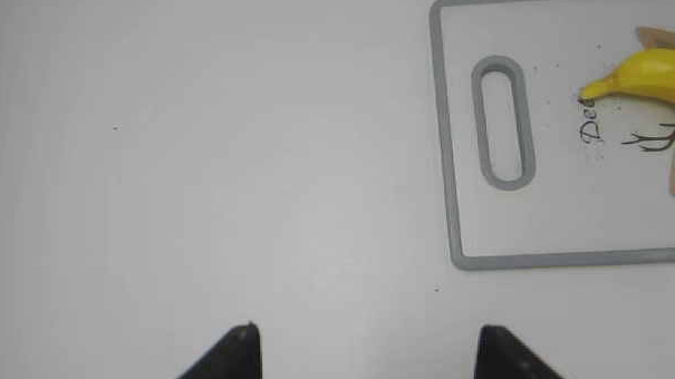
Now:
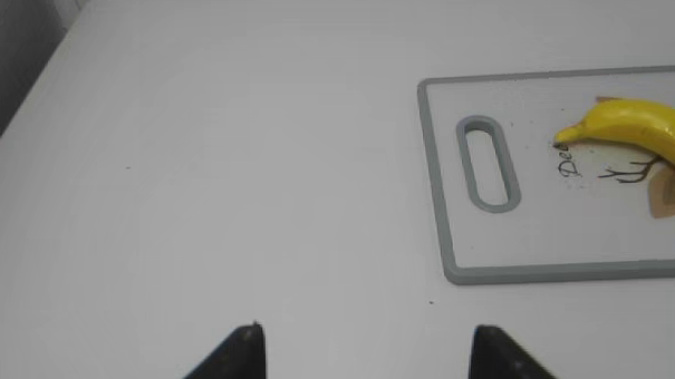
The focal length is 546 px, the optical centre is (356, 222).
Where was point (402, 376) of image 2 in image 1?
[405, 369]
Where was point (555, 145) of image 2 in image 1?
[580, 100]
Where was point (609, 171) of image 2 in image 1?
[635, 135]
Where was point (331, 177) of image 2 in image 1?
[334, 138]
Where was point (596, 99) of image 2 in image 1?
[636, 33]
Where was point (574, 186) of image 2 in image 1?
[593, 155]
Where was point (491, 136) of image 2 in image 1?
[510, 82]
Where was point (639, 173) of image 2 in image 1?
[667, 138]
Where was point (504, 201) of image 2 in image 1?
[517, 174]
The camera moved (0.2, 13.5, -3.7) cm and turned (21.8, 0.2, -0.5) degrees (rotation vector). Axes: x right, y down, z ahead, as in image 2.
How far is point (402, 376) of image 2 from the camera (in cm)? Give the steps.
Match in image 1: (405, 369)
Lens distortion: small
Without the rotation = (405, 369) rotated by (-21.8, -0.2, 0.5) degrees = (410, 632)
Shift in y = 632 − 376 = 256 px
Pixels from centre = 632 − 222 = 410 px
Depth = (focal length × move down − pixels from centre × move ahead) / shift = (546 × 13.5 − 410 × (-3.7)) / 256 = (7371 − (-1517)) / 256 = 8888 / 256 = 34.7 cm
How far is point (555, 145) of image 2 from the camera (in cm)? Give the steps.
Match in image 1: (580, 100)
Lens distortion: small
Without the rotation = (580, 100) rotated by (-21.8, -0.2, 0.5) degrees = (576, 312)
Shift in y = 312 − 145 = 167 px
Pixels from centre = 312 − 222 = 90 px
Depth = (focal length × move down − pixels from centre × move ahead) / shift = (546 × 13.5 − 90 × (-3.7)) / 167 = (7371 − (-333)) / 167 = 7704 / 167 = 46.1 cm
